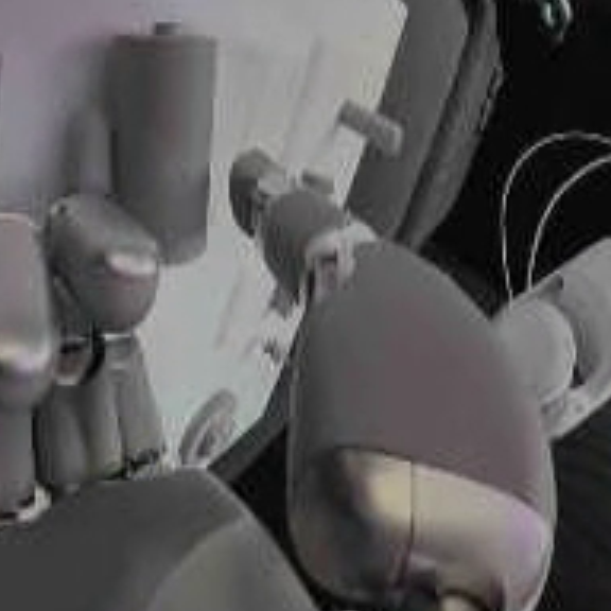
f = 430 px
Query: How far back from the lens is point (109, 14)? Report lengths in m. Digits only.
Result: 0.104
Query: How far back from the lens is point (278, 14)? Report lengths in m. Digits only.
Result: 0.174
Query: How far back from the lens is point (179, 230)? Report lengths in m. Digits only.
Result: 0.128
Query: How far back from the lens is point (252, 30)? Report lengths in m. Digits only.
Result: 0.164
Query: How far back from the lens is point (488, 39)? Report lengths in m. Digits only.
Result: 0.959
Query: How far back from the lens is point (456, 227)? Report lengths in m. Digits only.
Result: 3.547
